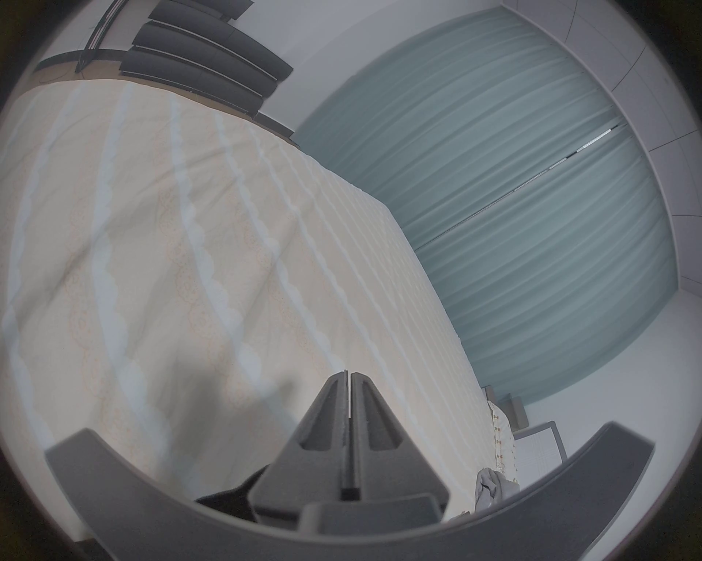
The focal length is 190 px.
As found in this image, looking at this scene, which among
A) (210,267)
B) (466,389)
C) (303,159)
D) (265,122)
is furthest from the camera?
(265,122)

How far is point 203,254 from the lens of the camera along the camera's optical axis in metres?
0.126

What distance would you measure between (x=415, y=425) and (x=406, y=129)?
1.690 m

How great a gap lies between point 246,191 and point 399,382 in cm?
33.8

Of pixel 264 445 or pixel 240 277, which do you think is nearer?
pixel 264 445

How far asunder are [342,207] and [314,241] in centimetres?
21.0

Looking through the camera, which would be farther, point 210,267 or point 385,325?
point 385,325

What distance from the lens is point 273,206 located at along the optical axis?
8.94 inches

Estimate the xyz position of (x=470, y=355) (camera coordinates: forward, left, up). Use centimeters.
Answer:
(127.0, -93.8, -59.3)

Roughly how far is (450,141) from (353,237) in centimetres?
132.1

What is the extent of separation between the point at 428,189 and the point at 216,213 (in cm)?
138.9

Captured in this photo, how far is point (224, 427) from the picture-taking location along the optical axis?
83 mm

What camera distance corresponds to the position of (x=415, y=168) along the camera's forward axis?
3.989ft

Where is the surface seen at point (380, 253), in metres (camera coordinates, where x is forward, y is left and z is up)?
(0.491, -0.078, 0.070)

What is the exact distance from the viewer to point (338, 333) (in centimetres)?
21.2

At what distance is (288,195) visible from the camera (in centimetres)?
27.1

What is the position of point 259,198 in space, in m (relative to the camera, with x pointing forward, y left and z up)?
(0.212, 0.113, 0.102)

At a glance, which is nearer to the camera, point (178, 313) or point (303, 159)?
point (178, 313)

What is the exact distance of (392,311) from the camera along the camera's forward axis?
14.43 inches

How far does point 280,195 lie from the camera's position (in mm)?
253

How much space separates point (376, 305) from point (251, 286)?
220 mm

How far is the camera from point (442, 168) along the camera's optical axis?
1.134 m

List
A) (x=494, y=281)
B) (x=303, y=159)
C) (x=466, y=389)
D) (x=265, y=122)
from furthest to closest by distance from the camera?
(x=265, y=122), (x=494, y=281), (x=466, y=389), (x=303, y=159)
